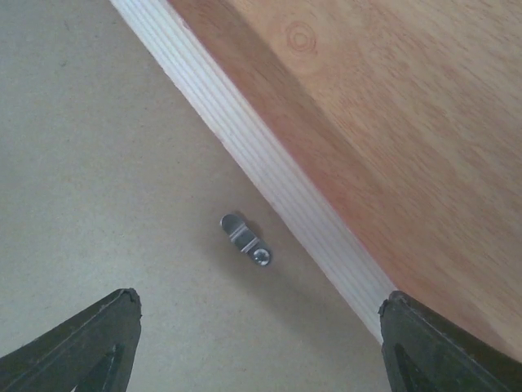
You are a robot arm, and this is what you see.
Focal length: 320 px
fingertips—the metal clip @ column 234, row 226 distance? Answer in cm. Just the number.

3.7

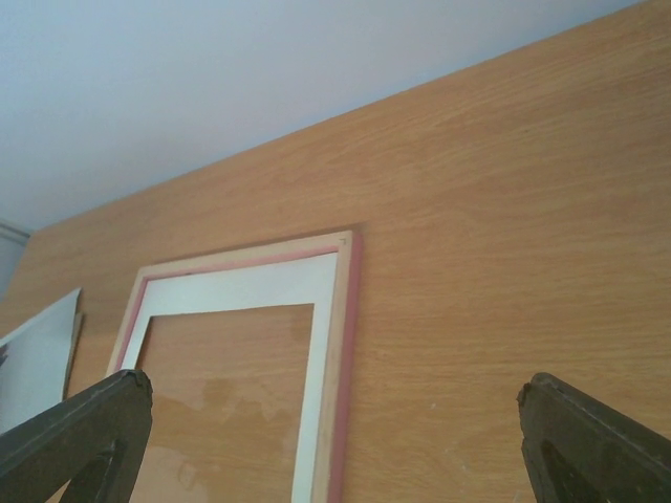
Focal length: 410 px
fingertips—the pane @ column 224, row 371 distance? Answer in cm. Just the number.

37.1

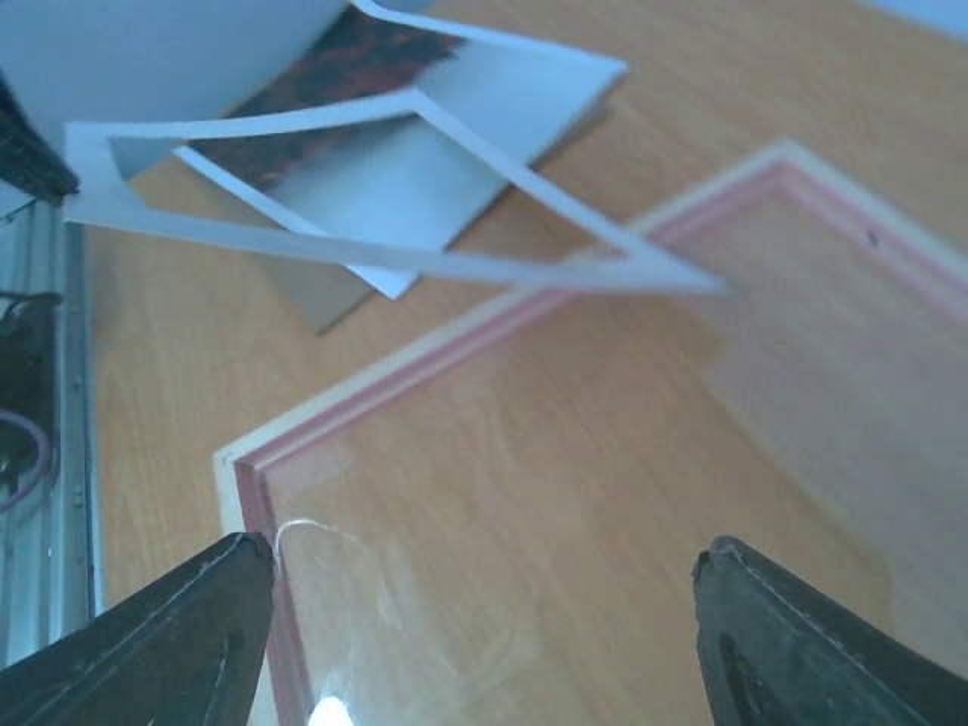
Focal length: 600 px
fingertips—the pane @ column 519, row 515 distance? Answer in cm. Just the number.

23.7

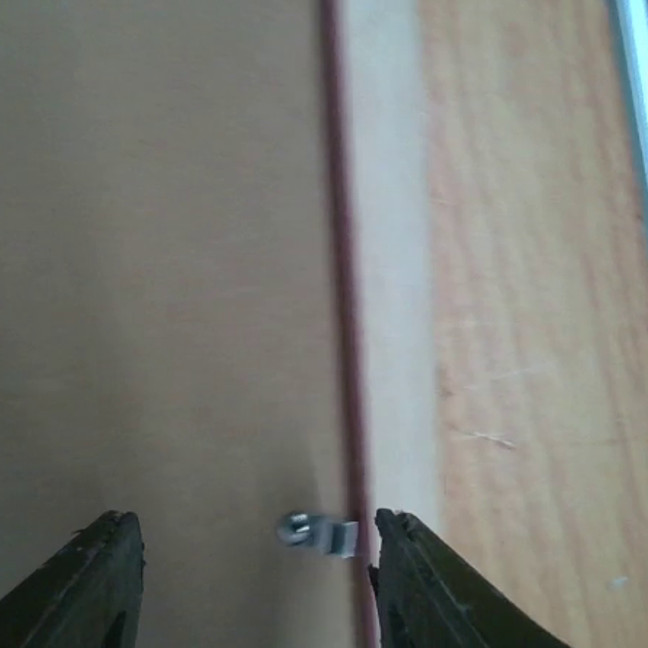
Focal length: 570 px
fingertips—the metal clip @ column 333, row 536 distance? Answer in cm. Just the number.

3.4

